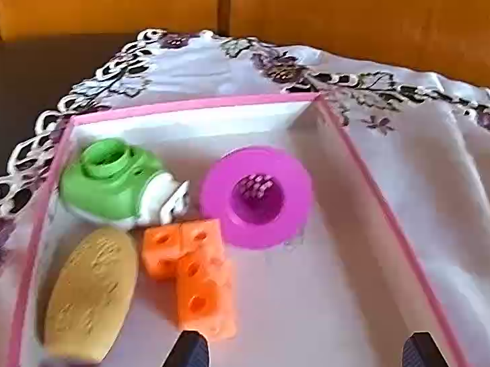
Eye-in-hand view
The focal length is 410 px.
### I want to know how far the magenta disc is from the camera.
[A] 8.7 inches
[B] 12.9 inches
[A] 8.7 inches

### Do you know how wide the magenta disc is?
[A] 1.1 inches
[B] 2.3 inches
[B] 2.3 inches

